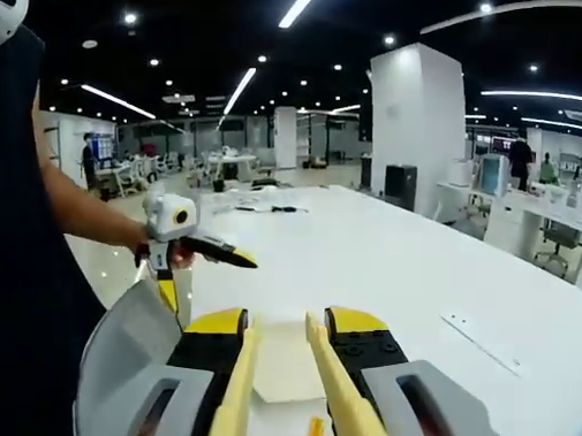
depth at pixel 140,201: 455 centimetres.
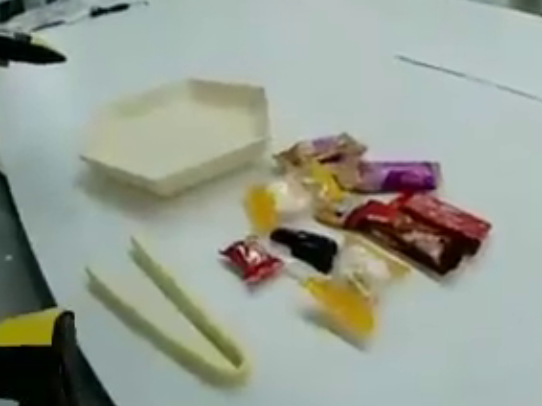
depth at the container at 177,135: 45 centimetres.
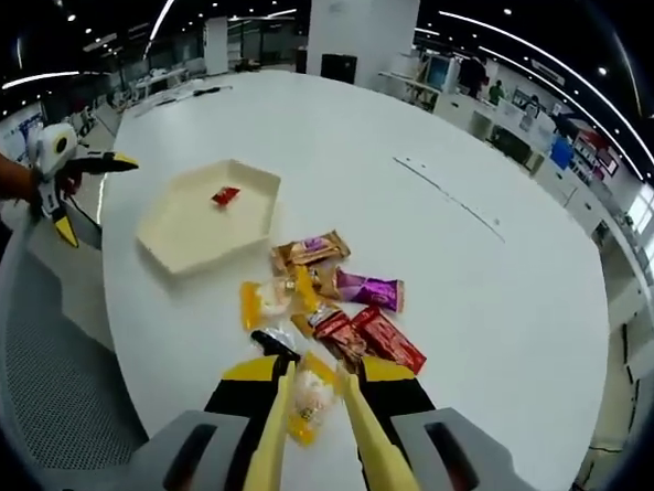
depth at the white oval table at 491,273: 29 centimetres.
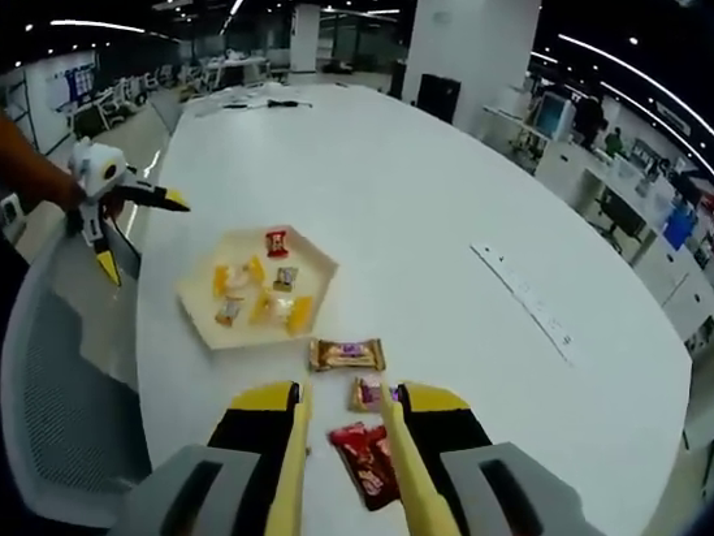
depth at pixel 249,172: 59 centimetres.
